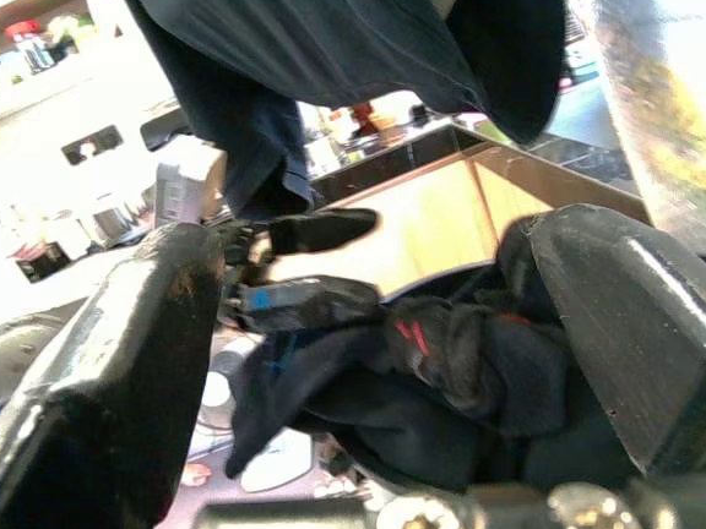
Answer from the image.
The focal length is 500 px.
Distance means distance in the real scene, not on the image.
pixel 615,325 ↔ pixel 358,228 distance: 26.8 centimeters
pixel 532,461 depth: 22.9 centimeters
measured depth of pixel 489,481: 24.0 centimeters
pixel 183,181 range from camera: 24.0 centimeters
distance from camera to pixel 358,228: 33.8 centimeters
